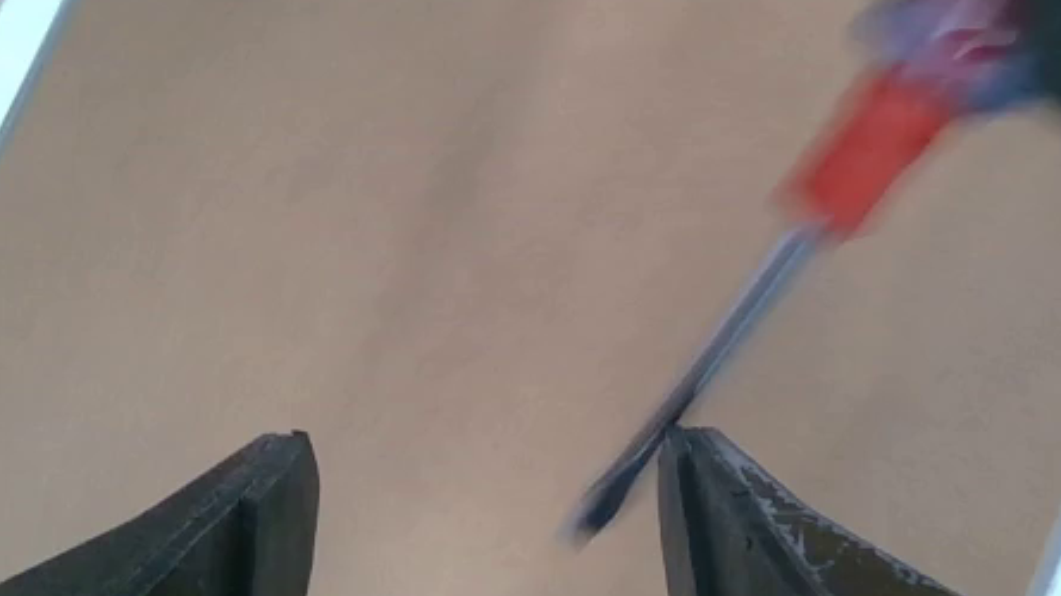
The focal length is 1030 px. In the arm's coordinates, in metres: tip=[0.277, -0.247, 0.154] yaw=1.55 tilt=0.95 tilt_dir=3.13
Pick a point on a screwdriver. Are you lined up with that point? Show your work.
Screwdriver: at (954, 72)
Spot straight below the gripper: (519, 427)
Error right in the image ≈ 0.055 m
Error up in the image ≈ 0.044 m
Image right, in the arm's axes = (cos(yaw), sin(yaw)) = (cos(1.55), sin(1.55)) = (0.021, 1.000)
Image up, in the arm's axes = (-sin(yaw), cos(yaw)) = (-1.000, 0.021)
Move = error right × image right + error up × image up = 0.055 × (0.021, 1.000) + 0.044 × (-1.000, 0.021) = (-0.043, 0.056) m
New position = tip + move = (0.277, -0.247) + (-0.043, 0.056) = (0.234, -0.191) m
Distance to move = √((-0.043)² + 0.056²) = 0.071 m
Lined up (within 0.02 m)? 0.071 ≥ 0.02, so no
